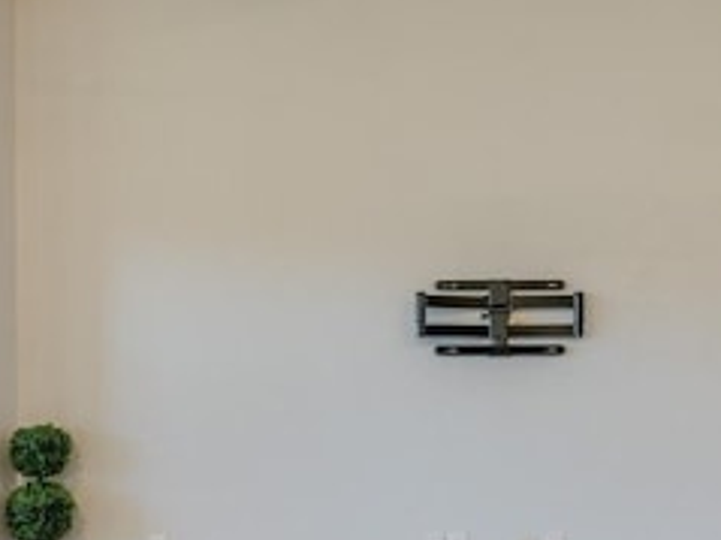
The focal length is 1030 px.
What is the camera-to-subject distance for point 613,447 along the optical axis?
406cm

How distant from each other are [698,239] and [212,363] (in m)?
2.06

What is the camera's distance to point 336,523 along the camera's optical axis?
4208 mm

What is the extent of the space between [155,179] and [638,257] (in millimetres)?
2015

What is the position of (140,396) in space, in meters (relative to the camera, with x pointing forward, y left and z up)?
(4.39, 0.88, -0.54)

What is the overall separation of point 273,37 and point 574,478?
2198 millimetres

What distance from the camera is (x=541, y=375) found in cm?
413

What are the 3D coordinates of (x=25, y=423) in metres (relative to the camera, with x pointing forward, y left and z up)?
(4.46, 1.35, -0.65)

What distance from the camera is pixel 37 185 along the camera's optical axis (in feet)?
15.0

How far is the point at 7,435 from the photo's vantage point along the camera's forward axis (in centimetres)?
437

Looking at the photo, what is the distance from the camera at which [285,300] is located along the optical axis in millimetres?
4333

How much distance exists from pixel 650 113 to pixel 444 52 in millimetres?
878

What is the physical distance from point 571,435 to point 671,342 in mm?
562

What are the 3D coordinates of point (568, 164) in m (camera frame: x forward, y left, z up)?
(4.20, -0.86, 0.43)

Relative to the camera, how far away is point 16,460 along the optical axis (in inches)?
165

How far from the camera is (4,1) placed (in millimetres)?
4570

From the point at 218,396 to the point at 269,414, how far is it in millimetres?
224

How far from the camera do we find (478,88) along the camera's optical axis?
14.1 feet
